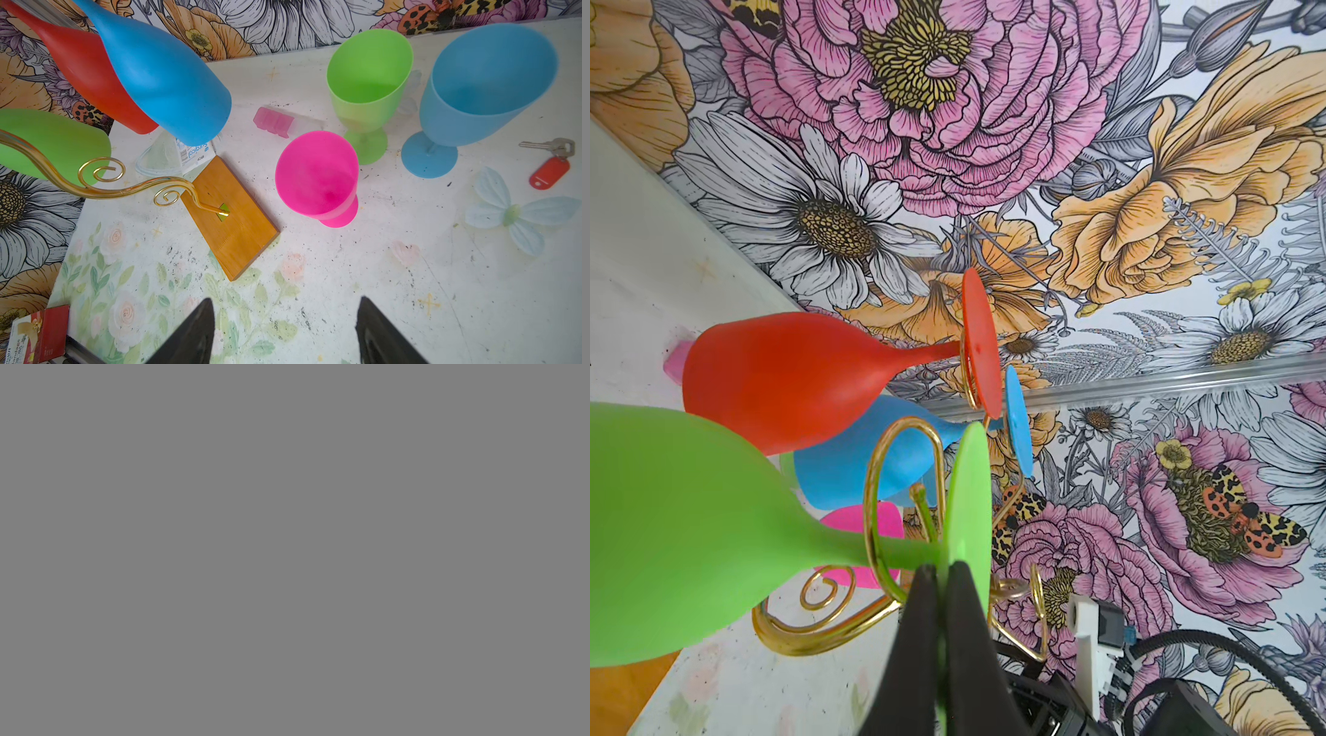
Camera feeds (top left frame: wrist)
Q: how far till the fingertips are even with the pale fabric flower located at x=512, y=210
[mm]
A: 172 millimetres.
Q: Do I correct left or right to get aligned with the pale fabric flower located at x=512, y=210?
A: Right.
